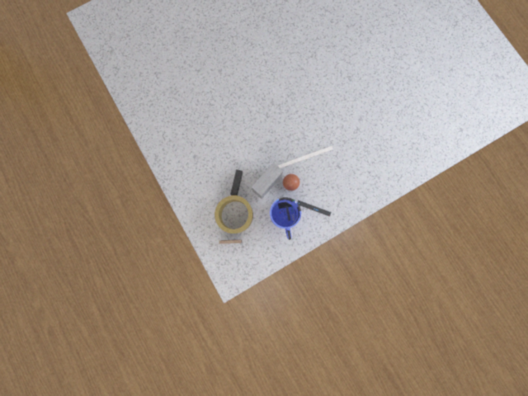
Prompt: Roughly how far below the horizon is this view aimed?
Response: 83 deg.

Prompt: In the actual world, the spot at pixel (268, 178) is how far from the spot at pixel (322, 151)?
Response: 189 mm.

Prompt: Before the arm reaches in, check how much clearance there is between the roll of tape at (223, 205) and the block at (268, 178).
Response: 32 mm.

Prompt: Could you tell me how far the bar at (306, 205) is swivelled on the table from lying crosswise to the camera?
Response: 21 deg.

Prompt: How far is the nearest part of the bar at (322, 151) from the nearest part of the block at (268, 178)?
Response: 13 mm.

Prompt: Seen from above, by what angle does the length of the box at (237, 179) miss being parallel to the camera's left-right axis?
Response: 77 deg.

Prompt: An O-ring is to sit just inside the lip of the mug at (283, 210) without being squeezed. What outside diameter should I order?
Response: 71 mm.

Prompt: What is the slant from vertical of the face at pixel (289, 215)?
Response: 90 deg.

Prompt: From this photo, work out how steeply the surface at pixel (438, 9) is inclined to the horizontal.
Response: 0 deg.

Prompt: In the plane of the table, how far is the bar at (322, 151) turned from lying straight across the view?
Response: 20 deg.

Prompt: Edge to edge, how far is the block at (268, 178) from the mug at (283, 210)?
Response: 34 mm.

